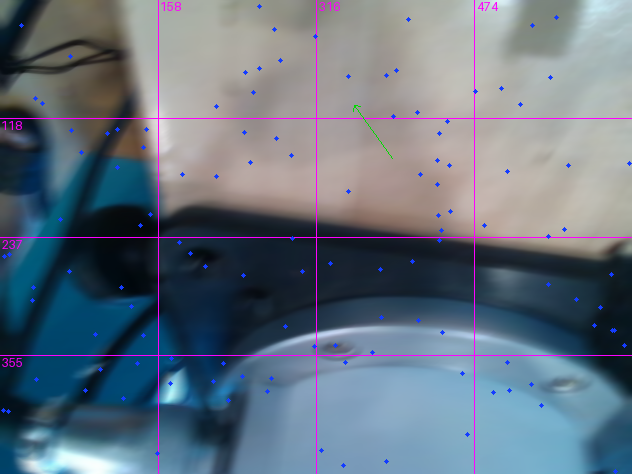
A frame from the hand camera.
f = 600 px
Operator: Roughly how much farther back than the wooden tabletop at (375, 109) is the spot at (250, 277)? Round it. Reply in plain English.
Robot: The depth of the spot at (250, 277) exceeds that of the wooden tabletop at (375, 109) by 3 centimeters.
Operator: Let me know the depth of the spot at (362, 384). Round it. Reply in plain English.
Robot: Measured from the camera, the spot at (362, 384) is 14 centimeters away.
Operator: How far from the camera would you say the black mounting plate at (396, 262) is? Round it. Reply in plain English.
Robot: From where the picture was taken, the black mounting plate at (396, 262) is about 13 centimeters away.
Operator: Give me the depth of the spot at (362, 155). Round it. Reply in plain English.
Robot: The range from the camera to the spot at (362, 155) is 12 centimeters.
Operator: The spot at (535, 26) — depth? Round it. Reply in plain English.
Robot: Seen from the camera, the spot at (535, 26) lies at a depth of 10 centimeters.
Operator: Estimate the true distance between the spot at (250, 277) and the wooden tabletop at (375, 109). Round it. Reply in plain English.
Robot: The distance of the spot at (250, 277) from the wooden tabletop at (375, 109) is about 5 centimeters.
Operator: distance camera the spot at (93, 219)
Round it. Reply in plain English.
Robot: The camera is separated from the spot at (93, 219) by 15 centimeters.
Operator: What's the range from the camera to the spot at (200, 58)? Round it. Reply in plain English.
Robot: Looking through the camera, the spot at (200, 58) is about 11 centimeters away.
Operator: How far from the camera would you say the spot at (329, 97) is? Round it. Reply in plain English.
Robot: From the viewpoint of this photo, the spot at (329, 97) is 12 centimeters away.
